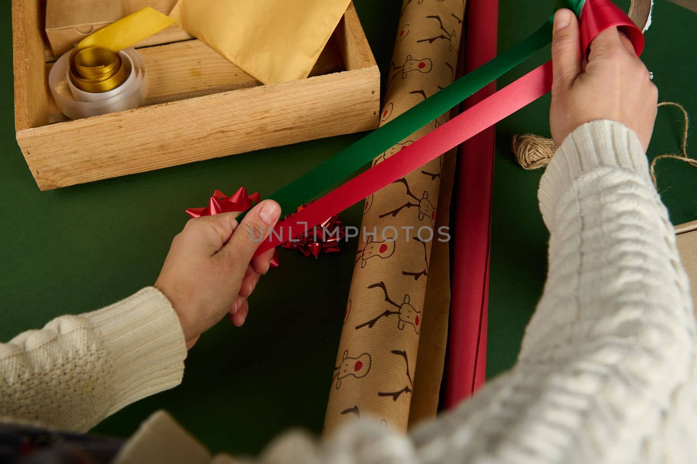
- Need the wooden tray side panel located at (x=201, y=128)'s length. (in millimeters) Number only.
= 358
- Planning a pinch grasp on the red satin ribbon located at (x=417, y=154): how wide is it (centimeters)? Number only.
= 2.0
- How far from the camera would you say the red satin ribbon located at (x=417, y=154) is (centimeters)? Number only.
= 79.4
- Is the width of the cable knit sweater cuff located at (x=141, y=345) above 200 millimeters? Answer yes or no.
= no
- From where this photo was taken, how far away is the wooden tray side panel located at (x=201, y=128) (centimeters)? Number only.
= 86.1
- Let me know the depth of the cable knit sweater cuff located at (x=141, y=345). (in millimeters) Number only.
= 699
